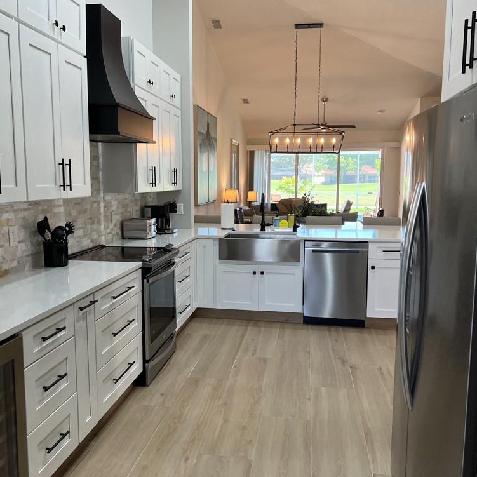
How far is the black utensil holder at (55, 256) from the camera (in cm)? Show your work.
Opposite edges: (55, 242), (55, 267)
True size ≈ 16.0 cm
Size in pixels = 267 - 242 = 25 px
Focal length ≈ 460 px
Depth = focal length × true size / size in pixels = 460 × 16.0 / 25 = 294.4 cm
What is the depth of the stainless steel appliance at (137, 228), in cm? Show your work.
Opposite edges: (121, 229), (156, 229)
True size ≈ 32.0 cm
Size in pixels = 156 - 121 = 35 px
Depth = focal length × true size / size in pixels = 460 × 32.0 / 35 = 420.6 cm
